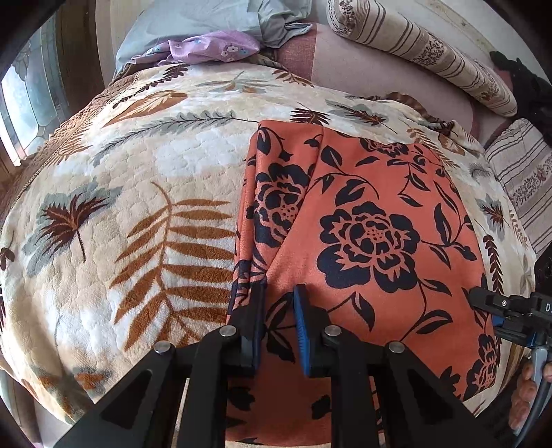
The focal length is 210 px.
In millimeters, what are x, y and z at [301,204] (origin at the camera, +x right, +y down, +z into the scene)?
(18, -21, 141)

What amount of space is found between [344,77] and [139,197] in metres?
0.574

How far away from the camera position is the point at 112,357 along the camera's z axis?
0.091 meters

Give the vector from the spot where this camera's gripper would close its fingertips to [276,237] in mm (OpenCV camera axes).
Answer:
(1, -34, -3)

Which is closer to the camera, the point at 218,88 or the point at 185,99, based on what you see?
the point at 185,99

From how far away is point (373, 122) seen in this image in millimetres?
348

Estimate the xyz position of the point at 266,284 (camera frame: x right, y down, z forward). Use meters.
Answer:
(-0.005, 0.027, 0.115)

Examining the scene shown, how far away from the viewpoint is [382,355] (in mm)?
65

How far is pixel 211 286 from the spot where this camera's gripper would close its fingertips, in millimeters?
43

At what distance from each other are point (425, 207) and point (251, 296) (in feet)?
0.517

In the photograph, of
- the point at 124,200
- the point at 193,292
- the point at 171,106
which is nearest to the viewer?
the point at 193,292

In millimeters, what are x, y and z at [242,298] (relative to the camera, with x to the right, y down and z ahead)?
(-18, 34, 114)

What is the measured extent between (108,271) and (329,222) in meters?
0.167

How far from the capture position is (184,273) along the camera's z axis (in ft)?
0.441

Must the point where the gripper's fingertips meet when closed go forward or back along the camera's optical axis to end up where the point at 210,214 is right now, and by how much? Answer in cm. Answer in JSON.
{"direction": "forward", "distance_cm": 4.0}

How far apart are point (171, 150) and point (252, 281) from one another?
0.196 m

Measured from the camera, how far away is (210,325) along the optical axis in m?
0.121

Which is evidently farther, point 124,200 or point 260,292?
point 124,200

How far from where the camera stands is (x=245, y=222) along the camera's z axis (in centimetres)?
13.4

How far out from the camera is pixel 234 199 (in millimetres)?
186

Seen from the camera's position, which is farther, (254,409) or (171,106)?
(171,106)

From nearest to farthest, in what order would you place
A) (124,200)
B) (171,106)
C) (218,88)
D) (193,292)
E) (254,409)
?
(254,409)
(193,292)
(124,200)
(171,106)
(218,88)

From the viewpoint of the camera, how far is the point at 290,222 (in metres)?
0.134

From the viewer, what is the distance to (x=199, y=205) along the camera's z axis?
174mm

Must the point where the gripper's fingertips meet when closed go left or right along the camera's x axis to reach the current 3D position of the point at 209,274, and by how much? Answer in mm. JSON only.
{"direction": "left", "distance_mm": 45}

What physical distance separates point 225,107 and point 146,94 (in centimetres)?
22.4

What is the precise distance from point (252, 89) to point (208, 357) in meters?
0.444
